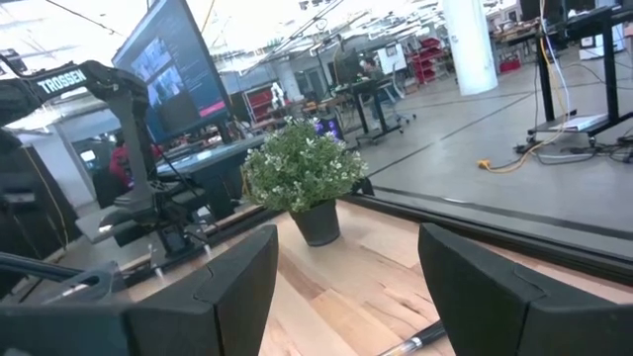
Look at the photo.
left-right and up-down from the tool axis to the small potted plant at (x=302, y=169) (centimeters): left 3 and down 10
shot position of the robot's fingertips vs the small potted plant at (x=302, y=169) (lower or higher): lower
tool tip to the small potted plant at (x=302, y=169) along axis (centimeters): 37
